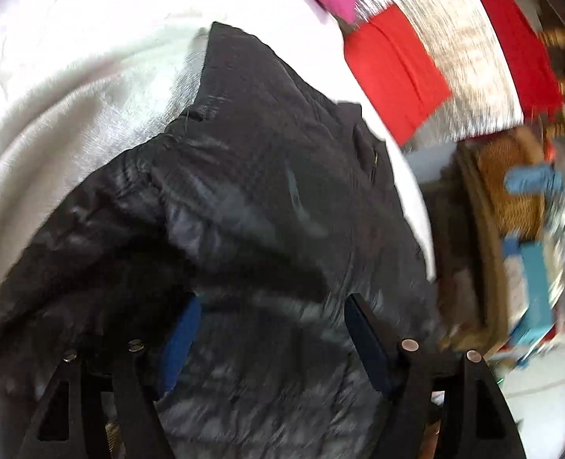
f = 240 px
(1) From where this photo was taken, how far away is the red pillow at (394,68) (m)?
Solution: Maybe 0.558 metres.
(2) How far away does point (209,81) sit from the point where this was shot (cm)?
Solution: That's 14.0 centimetres.
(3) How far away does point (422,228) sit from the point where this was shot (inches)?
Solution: Its depth is about 23.7 inches.
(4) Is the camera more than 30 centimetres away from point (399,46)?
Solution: Yes.
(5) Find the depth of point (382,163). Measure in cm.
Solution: Point (382,163) sits about 36.2 centimetres away.
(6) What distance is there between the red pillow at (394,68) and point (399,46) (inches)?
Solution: Looks like 3.8 inches.
